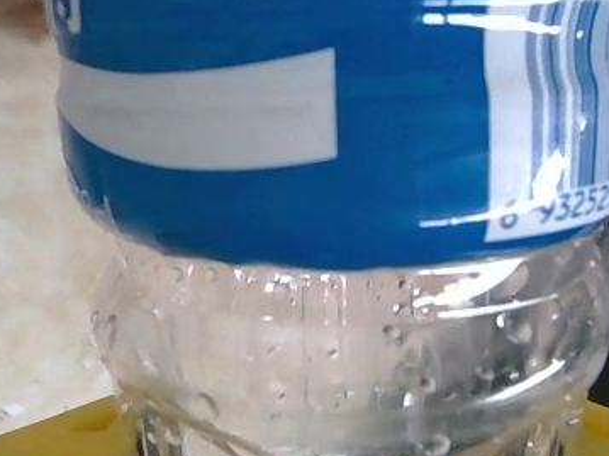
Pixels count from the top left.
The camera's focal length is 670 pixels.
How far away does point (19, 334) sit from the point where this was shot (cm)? 31.4 cm
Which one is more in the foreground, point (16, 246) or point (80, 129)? point (80, 129)
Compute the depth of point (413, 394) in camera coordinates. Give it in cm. 6.6 cm
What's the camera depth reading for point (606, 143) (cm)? 6.6 cm
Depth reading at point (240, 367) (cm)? 6.8 cm
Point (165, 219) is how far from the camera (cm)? 6.6 cm
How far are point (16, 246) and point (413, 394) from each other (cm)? 29.4 cm
